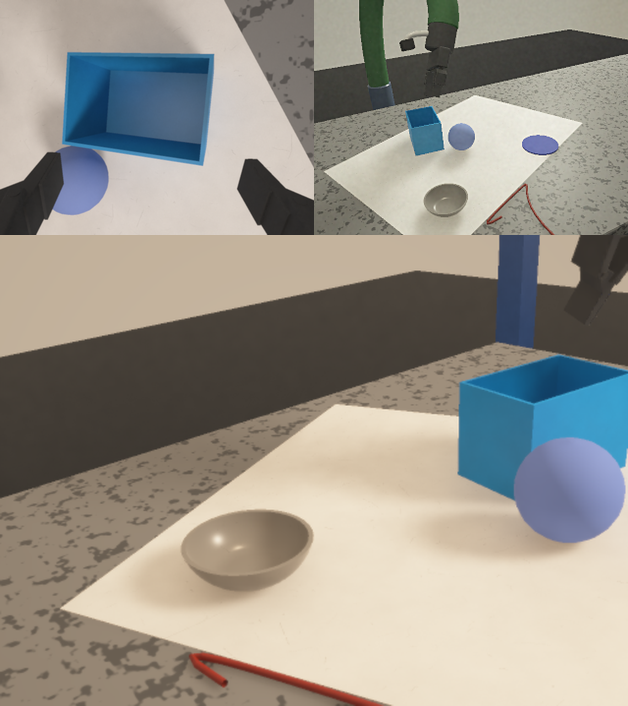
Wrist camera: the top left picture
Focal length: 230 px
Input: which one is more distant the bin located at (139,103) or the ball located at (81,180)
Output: the bin
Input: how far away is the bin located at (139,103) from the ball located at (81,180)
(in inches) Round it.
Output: 4 in
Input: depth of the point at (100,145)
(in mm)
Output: 170 mm
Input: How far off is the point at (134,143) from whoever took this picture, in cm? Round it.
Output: 20 cm
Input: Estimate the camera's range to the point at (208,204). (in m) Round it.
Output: 0.23 m
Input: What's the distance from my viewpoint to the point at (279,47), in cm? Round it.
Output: 21 cm
